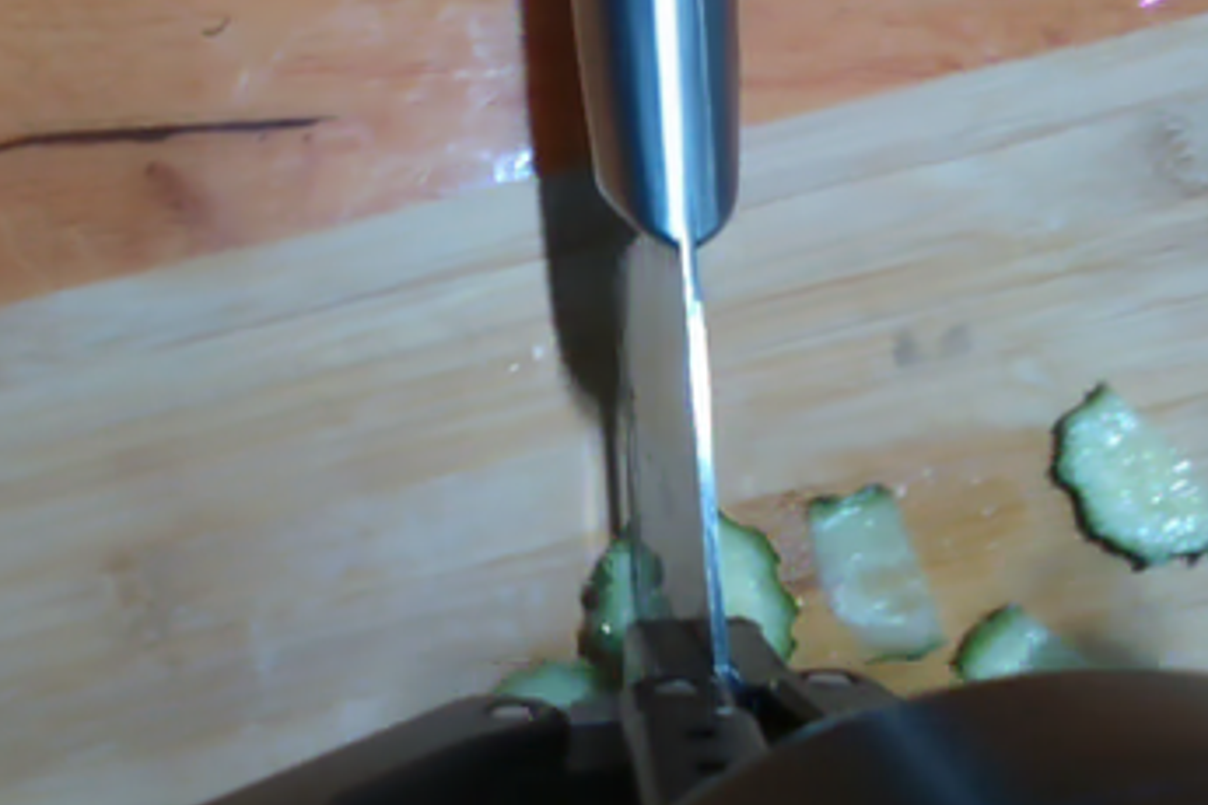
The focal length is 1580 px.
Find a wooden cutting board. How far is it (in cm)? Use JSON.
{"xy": [229, 474], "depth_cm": 31.4}
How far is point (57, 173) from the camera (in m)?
0.341
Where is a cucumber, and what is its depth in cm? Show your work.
Location: (1153, 512)
Edges: (1062, 421), (1198, 557)
Size in the image = √((1198 - 1062)² + (557 - 421)²) = 192 px
True size ≈ 3.4 cm
Distance = focal length × true size / size in the image = 1580 × 3.4 / 192 = 28.0 cm
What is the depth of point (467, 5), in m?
0.342
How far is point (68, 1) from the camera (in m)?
0.346
